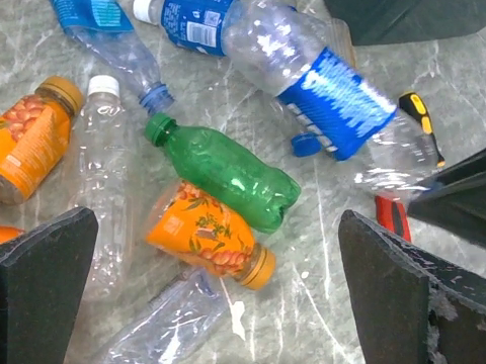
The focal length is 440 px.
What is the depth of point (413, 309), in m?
0.088
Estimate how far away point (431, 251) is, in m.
0.499
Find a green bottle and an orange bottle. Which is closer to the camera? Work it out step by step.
Green bottle: at (251, 186), depth ≈ 40.3 cm
Orange bottle: at (197, 230), depth ≈ 35.6 cm
Comparison: 35.6 < 40.3
Closer: orange bottle
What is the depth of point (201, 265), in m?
0.371
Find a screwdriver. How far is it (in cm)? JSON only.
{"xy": [412, 98], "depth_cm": 54.6}
